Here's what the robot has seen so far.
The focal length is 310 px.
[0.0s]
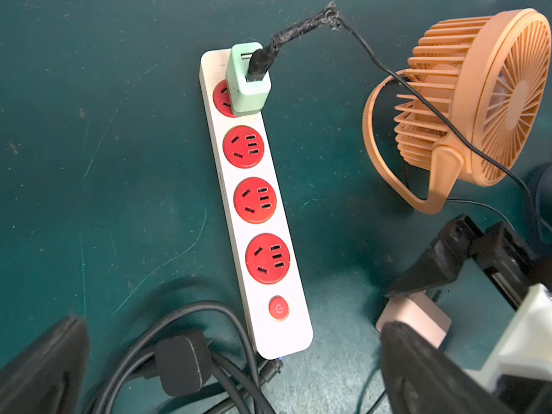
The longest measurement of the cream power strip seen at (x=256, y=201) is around 24cm.
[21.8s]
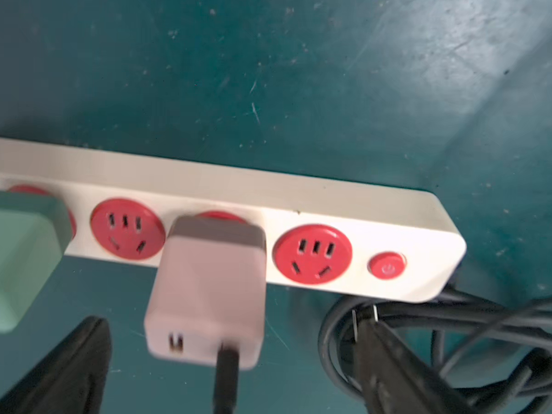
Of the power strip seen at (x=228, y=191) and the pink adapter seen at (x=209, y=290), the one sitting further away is the power strip.
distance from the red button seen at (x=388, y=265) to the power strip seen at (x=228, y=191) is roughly 8cm
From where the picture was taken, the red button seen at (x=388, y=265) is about 14cm away.
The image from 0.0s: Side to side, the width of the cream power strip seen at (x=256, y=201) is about 5cm.
